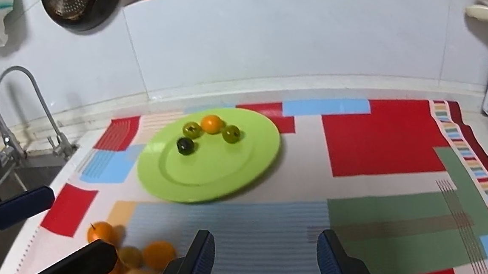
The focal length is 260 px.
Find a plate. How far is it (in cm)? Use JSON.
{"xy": [218, 169], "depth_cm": 36.3}
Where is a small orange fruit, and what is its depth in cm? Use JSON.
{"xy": [158, 254], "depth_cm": 24.2}
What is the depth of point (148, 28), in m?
0.395
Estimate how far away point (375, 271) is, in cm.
22.7
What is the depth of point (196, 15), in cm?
38.1
